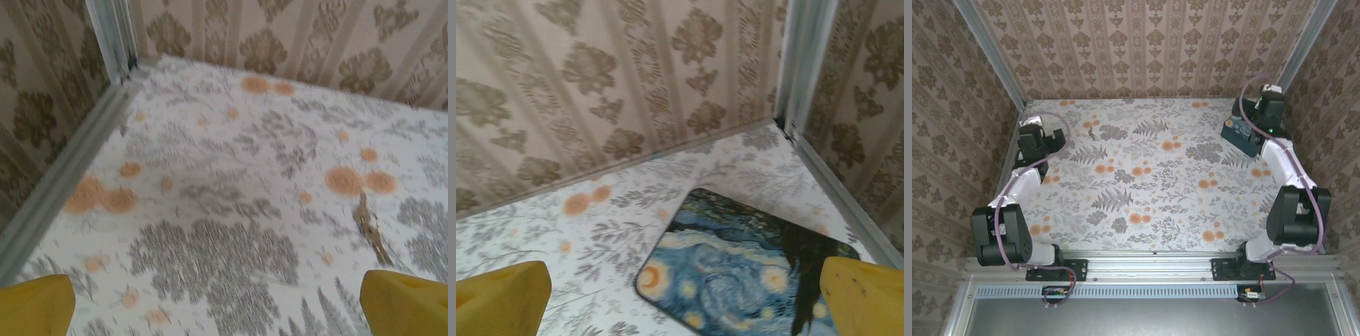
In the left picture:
Operator: I need the approach-axis distance from the fingertips to the key near (x=372, y=234). (Unit: cm) Use a full sentence.
Robot: In the gripper's forward direction, the gap from the tips to the key near (x=372, y=234) measures 16.3 centimetres.
Operator: Tell me whether the key near (x=372, y=234) sits left of the fingers.
Robot: no
